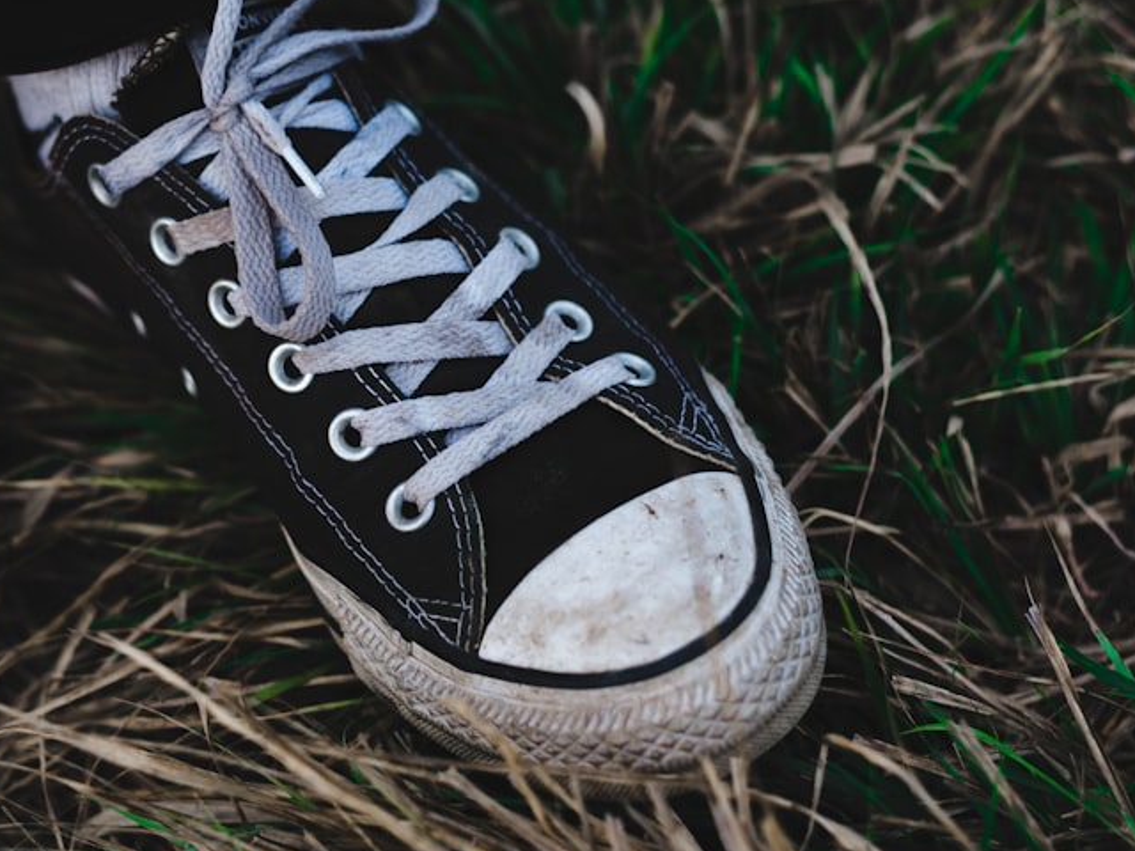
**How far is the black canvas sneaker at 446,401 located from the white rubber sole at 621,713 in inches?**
3.3

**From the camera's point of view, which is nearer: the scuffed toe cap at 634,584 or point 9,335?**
scuffed toe cap at 634,584

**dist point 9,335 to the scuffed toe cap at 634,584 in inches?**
8.9

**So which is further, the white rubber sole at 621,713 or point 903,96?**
point 903,96

